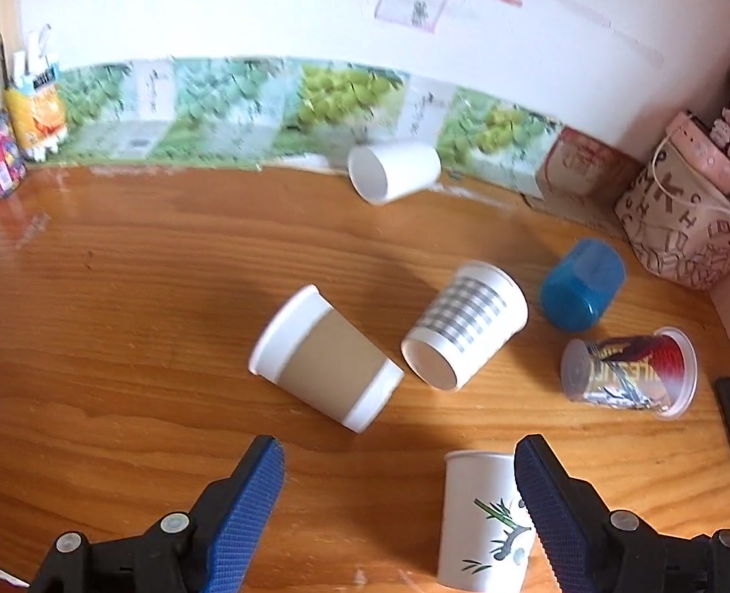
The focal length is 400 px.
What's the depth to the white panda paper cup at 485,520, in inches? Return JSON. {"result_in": 7.6}
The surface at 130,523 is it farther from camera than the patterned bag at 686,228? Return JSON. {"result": false}
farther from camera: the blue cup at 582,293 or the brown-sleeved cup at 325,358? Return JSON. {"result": "blue cup"}
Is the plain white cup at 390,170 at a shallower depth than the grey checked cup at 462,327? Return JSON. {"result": false}
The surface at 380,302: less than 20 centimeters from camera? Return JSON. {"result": false}
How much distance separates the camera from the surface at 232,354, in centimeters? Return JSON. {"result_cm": 29.1}
